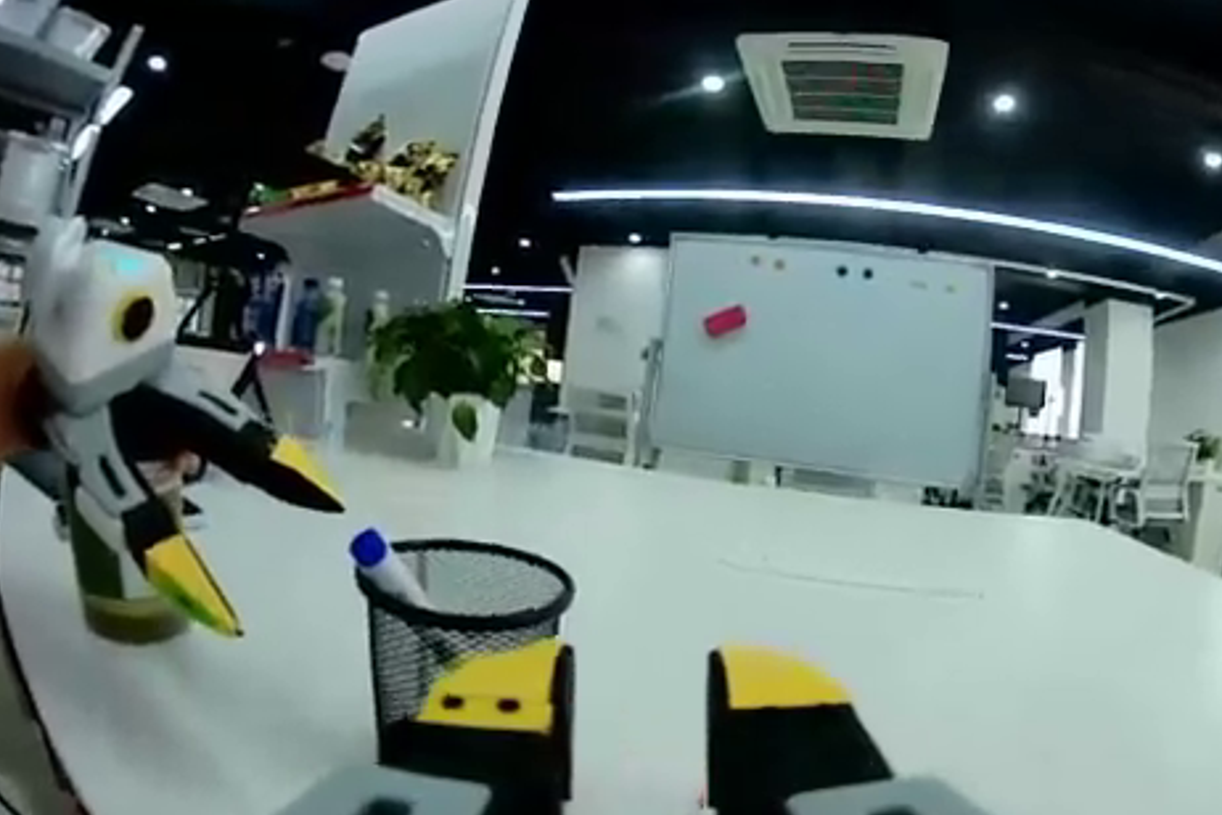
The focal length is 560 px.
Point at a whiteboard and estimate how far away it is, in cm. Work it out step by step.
Location: (826, 361)
Edges: (808, 469), (839, 244)
Size in pixels = √((839 − 808)² + (469 − 244)²) = 227 px
Physical size ≈ 59.5 cm
Distance = focal length × physical size / size in pixels = 560 × 59.5 / 227 = 146.8 cm
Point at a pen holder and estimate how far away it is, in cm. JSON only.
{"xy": [466, 633], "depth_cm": 16.2}
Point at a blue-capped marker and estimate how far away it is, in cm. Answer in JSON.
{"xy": [382, 564], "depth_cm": 17.1}
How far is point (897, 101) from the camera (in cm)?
232.0
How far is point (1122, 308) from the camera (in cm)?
458.6
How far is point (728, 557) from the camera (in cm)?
62.2
